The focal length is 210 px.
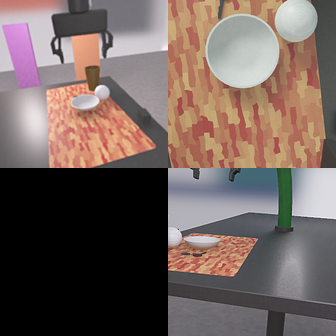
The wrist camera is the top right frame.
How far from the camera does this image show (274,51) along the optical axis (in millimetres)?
305

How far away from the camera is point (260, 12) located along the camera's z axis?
319 millimetres

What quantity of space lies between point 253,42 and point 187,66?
10.9 centimetres

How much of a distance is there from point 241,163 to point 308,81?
17.5 centimetres

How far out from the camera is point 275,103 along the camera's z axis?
334mm

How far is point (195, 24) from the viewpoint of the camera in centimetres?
32.1

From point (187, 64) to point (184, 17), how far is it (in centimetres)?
7.3

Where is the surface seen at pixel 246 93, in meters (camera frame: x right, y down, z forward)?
(-0.009, 0.015, 0.332)

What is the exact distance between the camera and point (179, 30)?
32.2cm

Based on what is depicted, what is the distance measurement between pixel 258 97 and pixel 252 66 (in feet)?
0.17

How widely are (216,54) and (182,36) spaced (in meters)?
0.06

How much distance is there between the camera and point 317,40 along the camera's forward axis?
1.063 ft

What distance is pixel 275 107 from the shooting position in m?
0.33

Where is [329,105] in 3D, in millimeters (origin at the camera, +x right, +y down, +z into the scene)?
(126, 35, 335)

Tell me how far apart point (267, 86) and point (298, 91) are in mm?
51

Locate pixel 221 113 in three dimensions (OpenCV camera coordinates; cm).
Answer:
(-4.9, 4.7, 33.5)

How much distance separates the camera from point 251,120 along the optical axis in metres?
0.34

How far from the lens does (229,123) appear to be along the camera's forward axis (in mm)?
337
